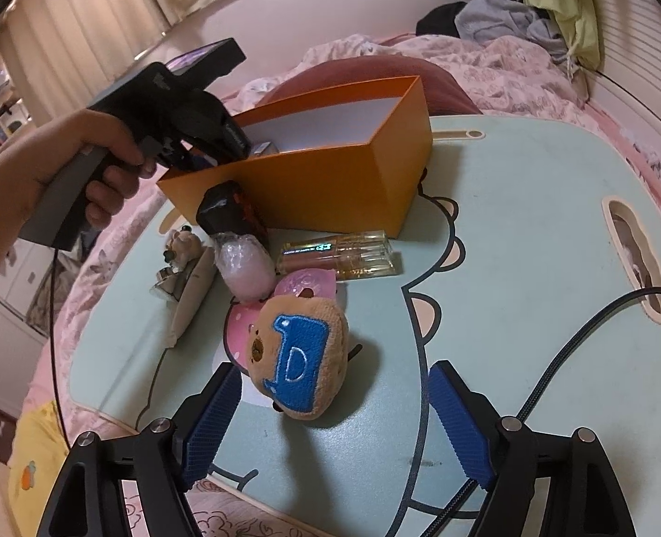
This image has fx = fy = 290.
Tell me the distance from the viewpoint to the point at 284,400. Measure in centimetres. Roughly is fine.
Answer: 11 centimetres
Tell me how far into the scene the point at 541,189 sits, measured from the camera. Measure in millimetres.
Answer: 162 millimetres
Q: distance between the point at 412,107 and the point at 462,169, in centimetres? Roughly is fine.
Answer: 6 centimetres
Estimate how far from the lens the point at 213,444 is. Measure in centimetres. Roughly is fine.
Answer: 7 centimetres
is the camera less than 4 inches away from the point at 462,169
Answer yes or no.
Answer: No
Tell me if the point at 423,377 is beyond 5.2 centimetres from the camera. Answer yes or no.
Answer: Yes
